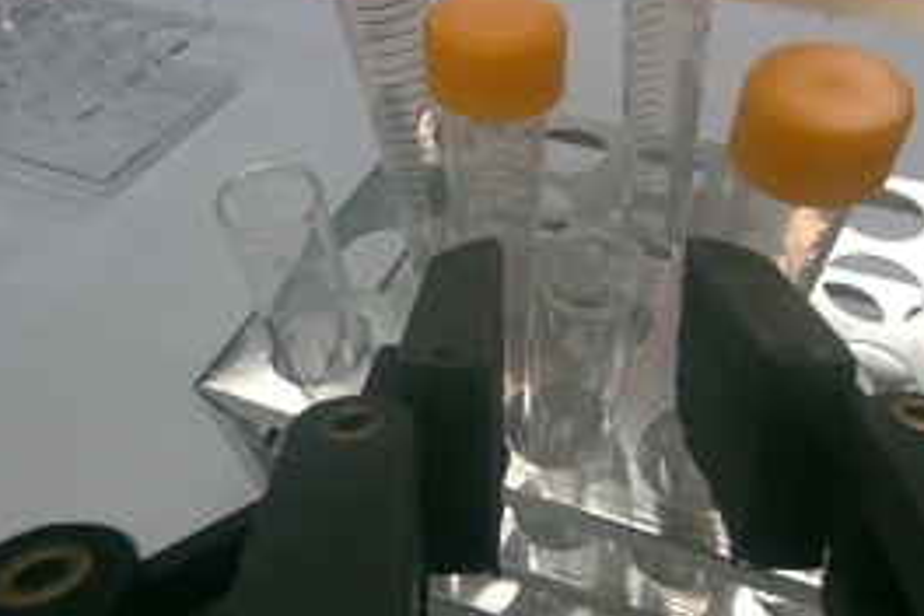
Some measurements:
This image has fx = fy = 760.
Is the test tube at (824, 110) closer to the image's left edge than to its right edge? No
Which direction, right or left, would a camera pan that heads away from the test tube? Left
